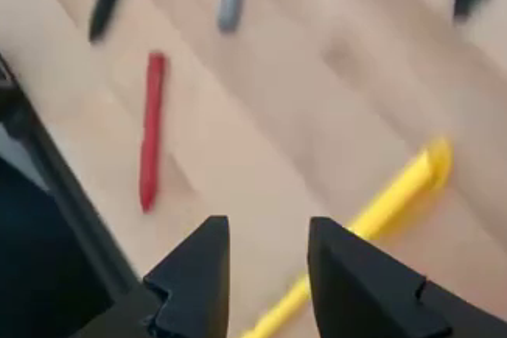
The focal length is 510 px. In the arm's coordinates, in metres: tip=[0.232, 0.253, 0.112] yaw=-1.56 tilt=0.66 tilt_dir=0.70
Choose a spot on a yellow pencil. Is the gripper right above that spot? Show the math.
Yellow pencil: at (422, 178)
Spot straight below the gripper: (378, 227)
Error right in the picture ≈ 0.018 m
Error up in the picture ≈ 0.021 m
Picture right, in the arm's axes = (cos(yaw), sin(yaw)) = (cos(-1.56), sin(-1.56)) = (0.011, -1.000)
Picture up, in the arm's axes = (-sin(yaw), cos(yaw)) = (1.000, 0.011)
Move = error right * picture right + error up * picture up = 0.018 * (0.011, -1.000) + 0.021 * (1.000, 0.011) = (0.021, -0.018) m
Target = tip + move = (0.232, 0.253) + (0.021, -0.018) = (0.253, 0.235) m
Distance to move = sqrt(0.021^2 + (-0.018)^2) = 0.028 m
Lined up (within 0.02 m)? 0.028 >= 0.02, so no
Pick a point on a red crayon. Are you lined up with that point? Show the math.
Red crayon: at (156, 63)
Spot straight below the gripper: (378, 227)
Error right in the picture ≈ -0.117 m
Error up in the picture ≈ 0.088 m
Picture right, in the arm's axes = (cos(yaw), sin(yaw)) = (cos(-1.56), sin(-1.56)) = (0.011, -1.000)
Picture up, in the arm's axes = (-sin(yaw), cos(yaw)) = (1.000, 0.011)
Move = error right * picture right + error up * picture up = -0.117 * (0.011, -1.000) + 0.088 * (1.000, 0.011) = (0.087, 0.118) m
Target = tip + move = (0.232, 0.253) + (0.087, 0.118) = (0.319, 0.371) m
Distance to move = sqrt(0.087^2 + 0.118^2) = 0.147 m
Lined up (within 0.02 m)? 0.147 >= 0.02, so no
